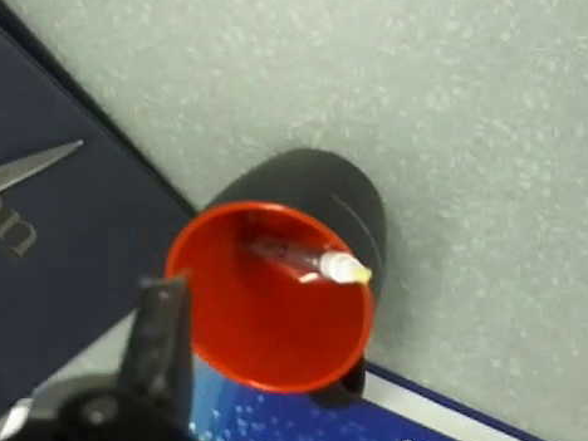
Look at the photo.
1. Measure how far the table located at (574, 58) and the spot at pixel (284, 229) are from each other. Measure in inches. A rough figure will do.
6 inches
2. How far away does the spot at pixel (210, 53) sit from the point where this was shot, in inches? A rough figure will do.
17 inches
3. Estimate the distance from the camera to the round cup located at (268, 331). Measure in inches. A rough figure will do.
17 inches
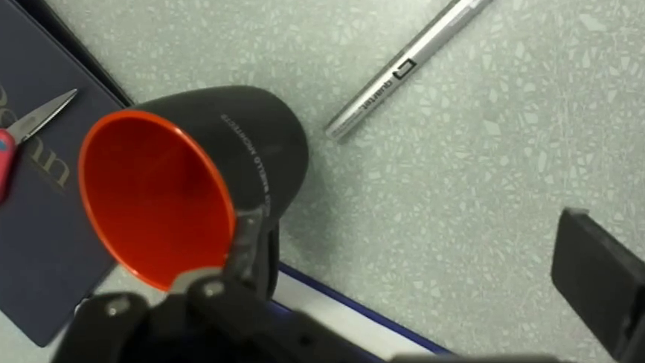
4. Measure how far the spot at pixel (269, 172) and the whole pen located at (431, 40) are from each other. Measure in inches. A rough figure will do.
4 inches
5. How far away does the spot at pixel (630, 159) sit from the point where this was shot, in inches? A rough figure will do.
9 inches
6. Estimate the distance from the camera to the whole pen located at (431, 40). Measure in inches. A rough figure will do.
10 inches
